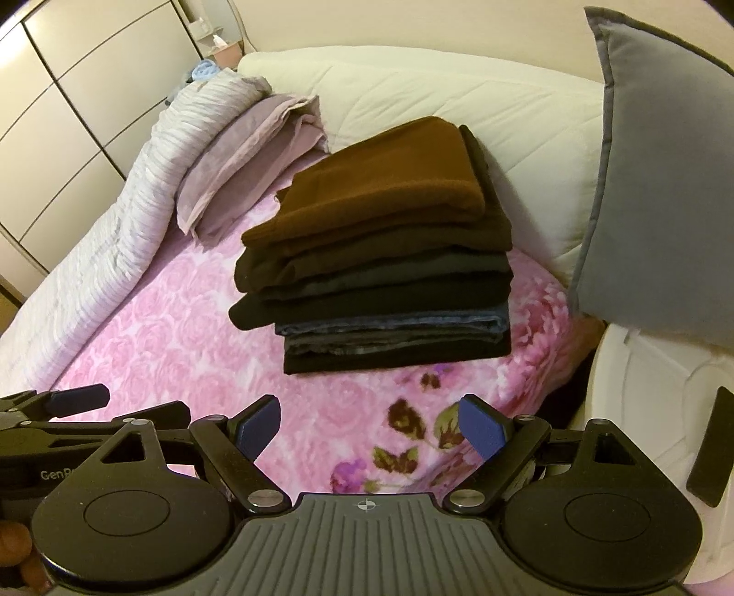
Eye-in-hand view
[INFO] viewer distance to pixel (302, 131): 78.6 cm.
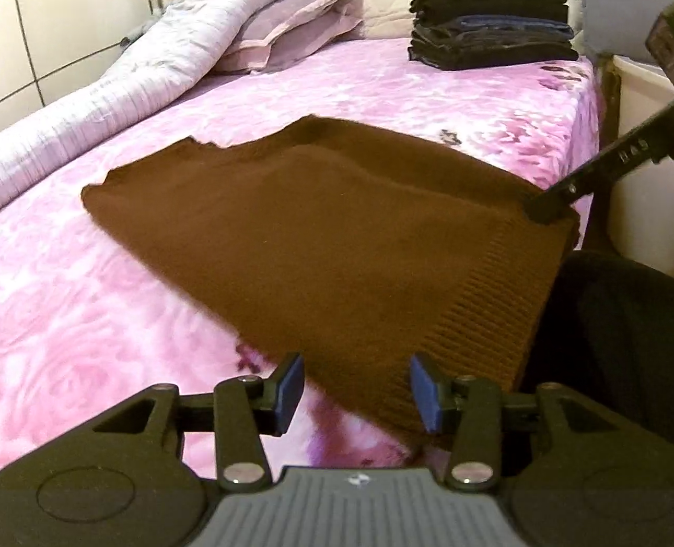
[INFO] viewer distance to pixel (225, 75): 97.2 cm.
